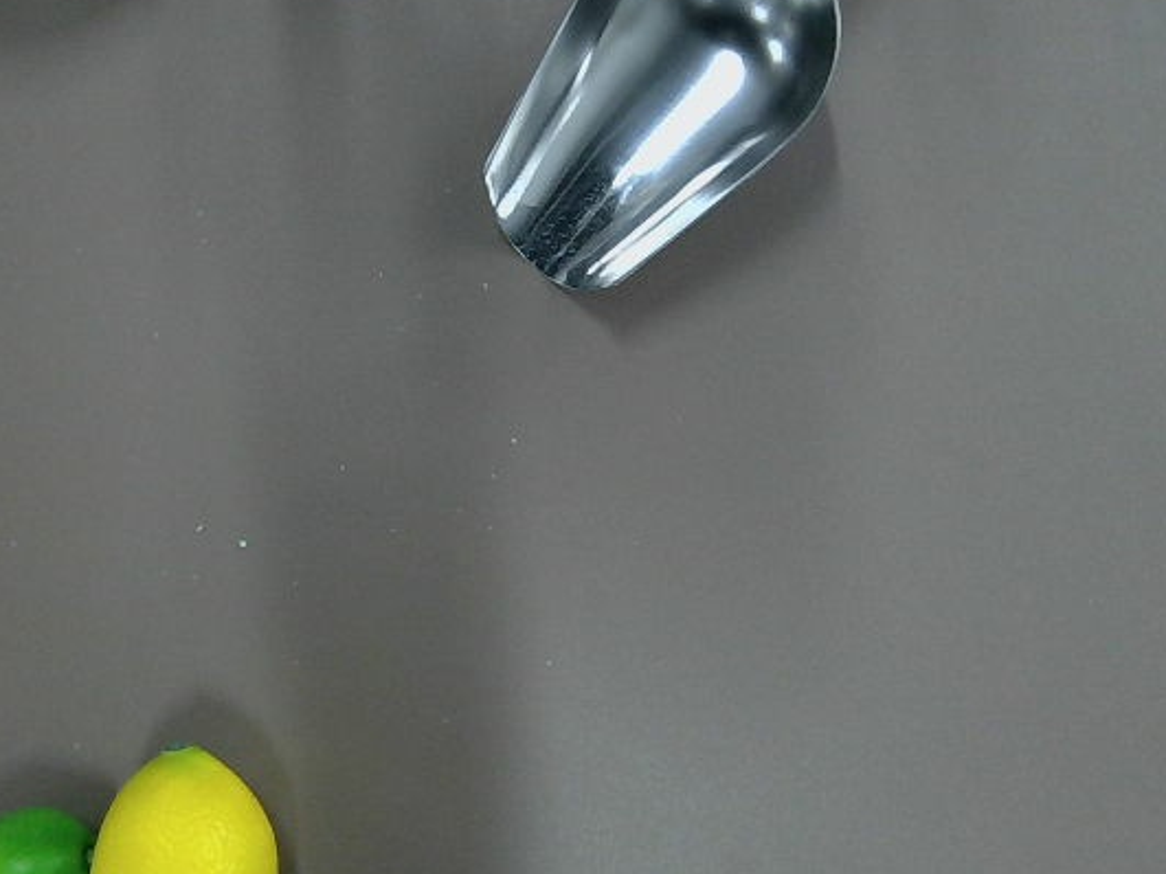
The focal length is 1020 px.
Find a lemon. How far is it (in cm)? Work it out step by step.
Pixel: (185, 848)
Edge pixels: (99, 831), (273, 831)
Apparent size = 273 - 99 = 174 px
Actual size: about 6.1 cm
Depth = focal length * actual size / apparent size = 1020 * 6.1 / 174 = 35.8 cm
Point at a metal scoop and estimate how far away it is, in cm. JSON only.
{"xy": [688, 64], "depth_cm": 38.6}
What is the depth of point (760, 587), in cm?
39.0
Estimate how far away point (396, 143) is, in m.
0.423
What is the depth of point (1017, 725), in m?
0.375
